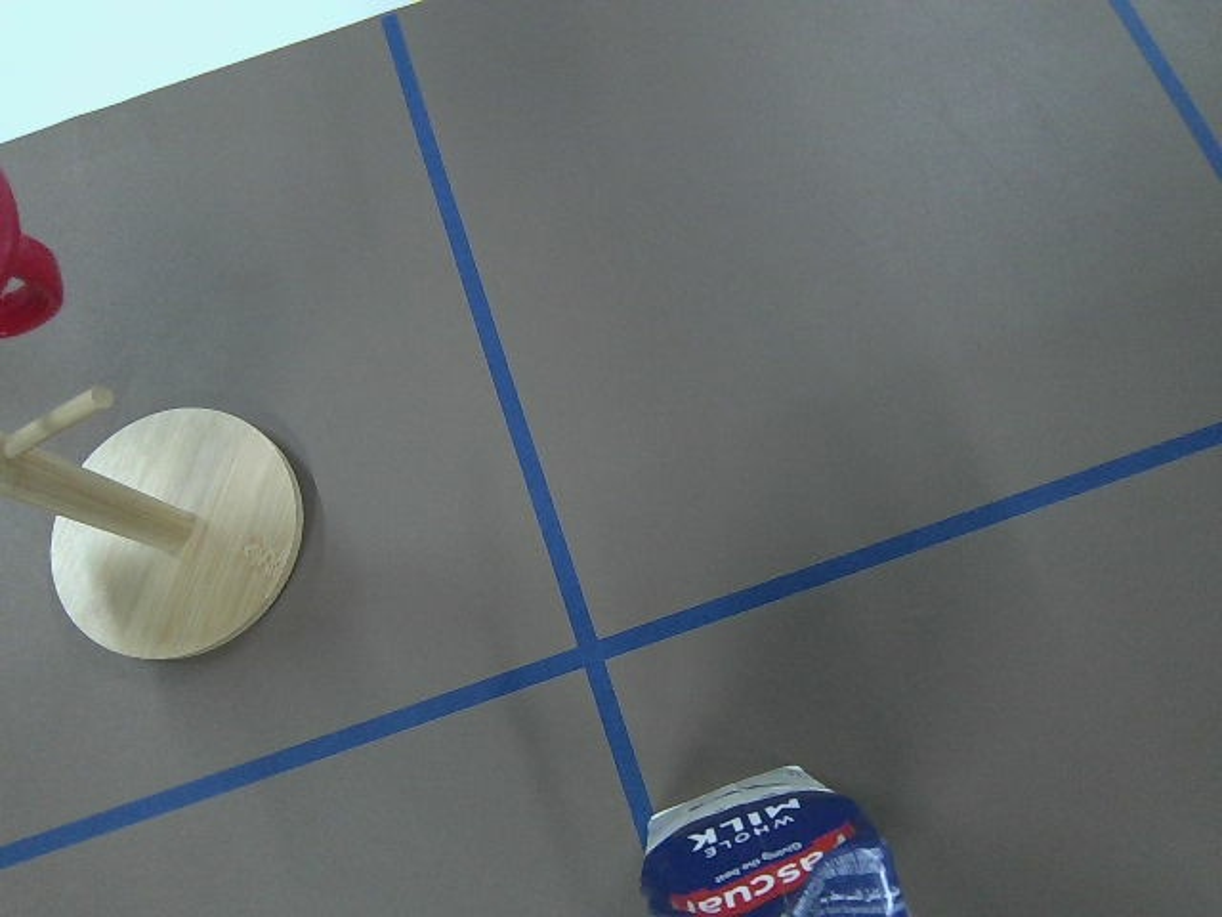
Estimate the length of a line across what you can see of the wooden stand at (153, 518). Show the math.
Real size ≈ 12.9 cm
Edges: (55, 574), (276, 449)
Apparent size = √((276 − 55)² + (574 − 449)²) = 254 px
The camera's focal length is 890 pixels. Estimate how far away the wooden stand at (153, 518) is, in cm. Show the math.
Distance = focal length × real size ÷ apparent size = 890 × 12.9 ÷ 254 = 45.2 cm
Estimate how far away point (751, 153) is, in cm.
50.3
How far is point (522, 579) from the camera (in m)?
0.45
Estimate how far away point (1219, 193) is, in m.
0.47
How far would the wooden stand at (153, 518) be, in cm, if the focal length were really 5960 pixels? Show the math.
Distance = focal length × real size ÷ apparent size = 5960 × 12.9 ÷ 254 = 302.7 cm
